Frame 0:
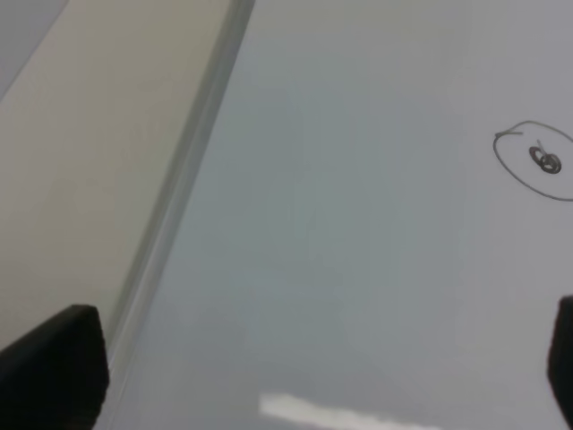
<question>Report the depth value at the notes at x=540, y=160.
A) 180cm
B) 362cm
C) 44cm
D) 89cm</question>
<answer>C</answer>
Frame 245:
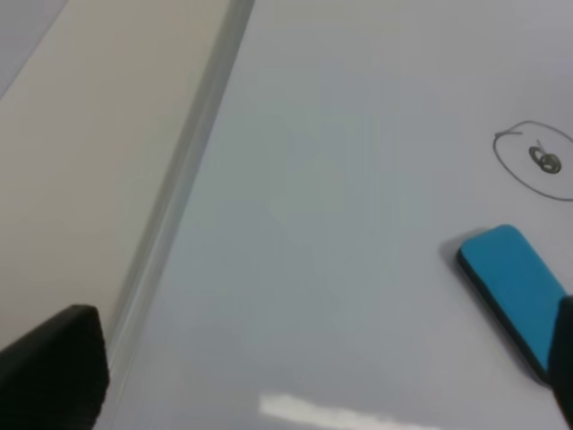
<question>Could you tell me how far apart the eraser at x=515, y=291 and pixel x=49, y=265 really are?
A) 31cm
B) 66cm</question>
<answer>A</answer>
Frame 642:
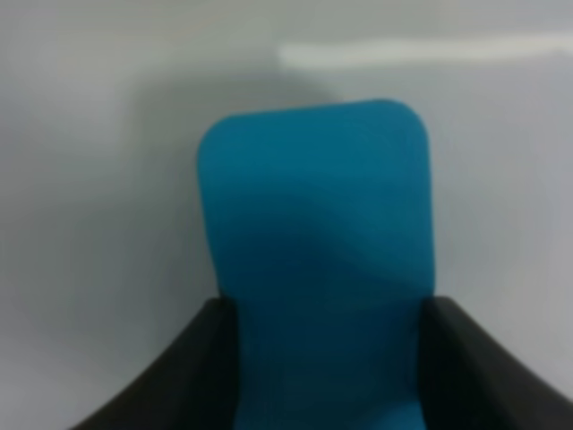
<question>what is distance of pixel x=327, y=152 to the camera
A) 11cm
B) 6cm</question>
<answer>A</answer>
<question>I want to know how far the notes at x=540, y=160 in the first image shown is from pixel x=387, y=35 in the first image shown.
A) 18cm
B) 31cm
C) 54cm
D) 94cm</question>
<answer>A</answer>
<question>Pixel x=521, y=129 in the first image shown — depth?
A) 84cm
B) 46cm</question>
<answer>B</answer>
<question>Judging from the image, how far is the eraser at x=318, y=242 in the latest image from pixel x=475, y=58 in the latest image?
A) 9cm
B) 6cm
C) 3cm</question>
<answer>B</answer>
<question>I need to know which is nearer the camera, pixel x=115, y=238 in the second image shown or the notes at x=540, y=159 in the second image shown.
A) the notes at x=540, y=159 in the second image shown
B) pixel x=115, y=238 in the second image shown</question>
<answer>B</answer>
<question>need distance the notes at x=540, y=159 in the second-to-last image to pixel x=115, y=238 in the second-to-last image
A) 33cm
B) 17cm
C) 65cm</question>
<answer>A</answer>
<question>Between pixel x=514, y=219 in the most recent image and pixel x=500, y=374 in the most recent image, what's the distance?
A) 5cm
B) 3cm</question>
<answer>A</answer>
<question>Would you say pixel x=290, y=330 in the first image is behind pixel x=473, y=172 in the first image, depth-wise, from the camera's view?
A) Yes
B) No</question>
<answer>B</answer>
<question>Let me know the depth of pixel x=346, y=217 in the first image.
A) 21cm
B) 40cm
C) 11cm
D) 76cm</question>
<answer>B</answer>
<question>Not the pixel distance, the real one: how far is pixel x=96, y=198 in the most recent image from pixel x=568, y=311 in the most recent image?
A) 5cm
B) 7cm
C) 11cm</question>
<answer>C</answer>
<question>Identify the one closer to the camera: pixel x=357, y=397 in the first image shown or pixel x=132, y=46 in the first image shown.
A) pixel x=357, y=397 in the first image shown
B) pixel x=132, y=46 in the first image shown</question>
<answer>A</answer>
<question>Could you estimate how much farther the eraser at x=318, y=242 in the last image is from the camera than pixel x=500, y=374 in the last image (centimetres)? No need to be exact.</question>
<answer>3cm</answer>
